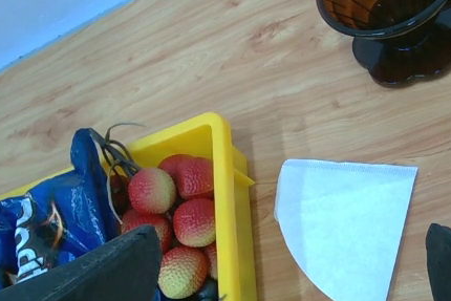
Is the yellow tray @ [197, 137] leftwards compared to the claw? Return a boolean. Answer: true
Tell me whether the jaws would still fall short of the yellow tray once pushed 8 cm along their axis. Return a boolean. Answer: true
